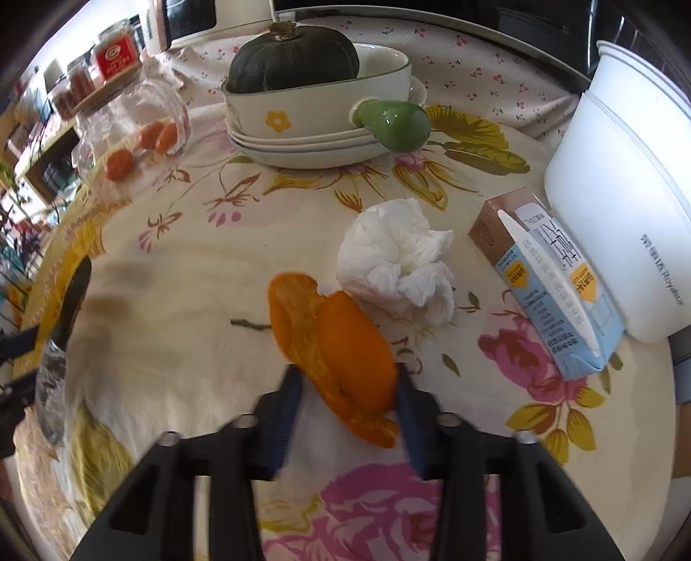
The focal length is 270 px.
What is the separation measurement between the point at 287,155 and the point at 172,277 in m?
0.111

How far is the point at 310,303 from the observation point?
10.5 centimetres

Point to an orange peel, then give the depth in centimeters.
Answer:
(341,345), 10.0 centimeters

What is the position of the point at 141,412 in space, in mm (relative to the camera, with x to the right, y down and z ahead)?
(-123, 65, 113)

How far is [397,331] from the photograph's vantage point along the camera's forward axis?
0.133m

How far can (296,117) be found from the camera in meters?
0.129

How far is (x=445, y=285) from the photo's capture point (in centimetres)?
11.6

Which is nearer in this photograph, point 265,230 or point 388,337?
point 388,337

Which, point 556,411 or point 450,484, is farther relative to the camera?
point 556,411

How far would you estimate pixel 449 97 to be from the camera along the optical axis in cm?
23.2

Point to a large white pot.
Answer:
[626, 207]

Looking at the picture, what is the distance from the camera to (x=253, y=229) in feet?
0.532

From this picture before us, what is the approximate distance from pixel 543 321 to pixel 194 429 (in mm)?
204

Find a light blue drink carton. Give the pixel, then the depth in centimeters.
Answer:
(549,294), 11.3 centimeters

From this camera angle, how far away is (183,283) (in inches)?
5.78

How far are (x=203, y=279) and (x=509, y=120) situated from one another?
37.1 centimetres

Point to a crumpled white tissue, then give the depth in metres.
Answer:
[397,263], 0.112 metres

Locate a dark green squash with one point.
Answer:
(294, 56)

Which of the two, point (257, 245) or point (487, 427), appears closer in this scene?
point (487, 427)

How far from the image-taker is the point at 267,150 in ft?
0.510

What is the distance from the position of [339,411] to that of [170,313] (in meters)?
0.119

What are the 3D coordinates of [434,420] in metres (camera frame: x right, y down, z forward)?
(0.028, 0.038, 0.077)
